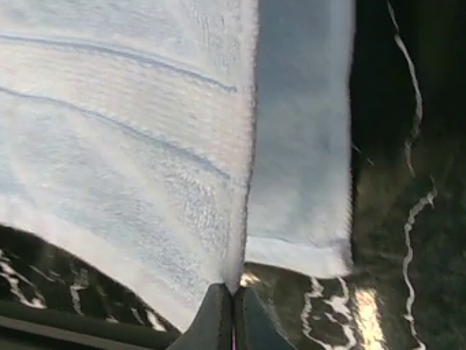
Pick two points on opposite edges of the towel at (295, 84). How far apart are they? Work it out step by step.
True size ≈ 3.2 cm
Edge pixels: (258, 84), (348, 85)
Size in the image = √((348 − 258)² + (85 − 84)²) = 90 px
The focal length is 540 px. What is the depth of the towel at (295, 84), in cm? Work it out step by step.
Depth = focal length × true size / size in the image = 540 × 3.2 / 90 = 19.2 cm
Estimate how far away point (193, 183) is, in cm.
20.6
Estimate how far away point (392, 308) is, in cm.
21.1
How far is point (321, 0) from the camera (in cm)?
16.0
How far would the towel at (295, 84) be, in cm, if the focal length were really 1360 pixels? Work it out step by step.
Depth = focal length × true size / size in the image = 1360 × 3.2 / 90 = 48.4 cm
